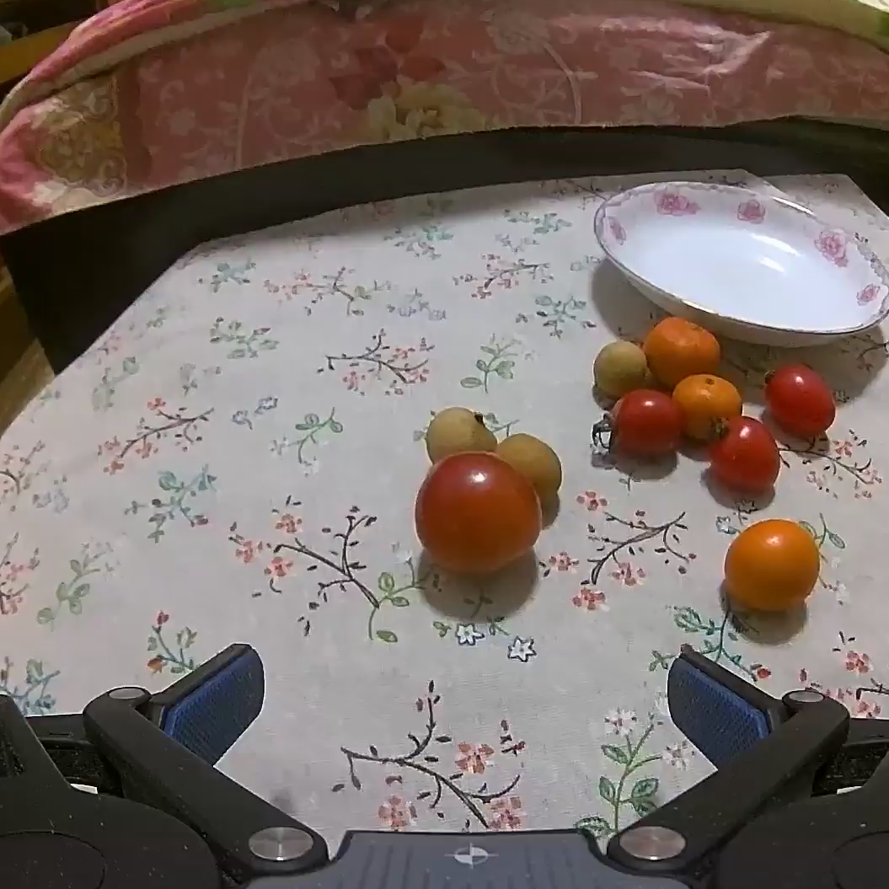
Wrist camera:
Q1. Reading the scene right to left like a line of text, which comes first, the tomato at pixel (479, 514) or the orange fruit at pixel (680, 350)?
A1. the orange fruit

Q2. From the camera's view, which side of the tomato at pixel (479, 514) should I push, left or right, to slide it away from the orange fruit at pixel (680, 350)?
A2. right

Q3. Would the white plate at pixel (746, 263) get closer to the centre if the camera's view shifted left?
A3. no

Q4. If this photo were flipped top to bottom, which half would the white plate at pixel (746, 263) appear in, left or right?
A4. right

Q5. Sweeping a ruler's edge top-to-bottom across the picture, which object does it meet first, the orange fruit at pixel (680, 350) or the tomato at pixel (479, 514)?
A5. the orange fruit

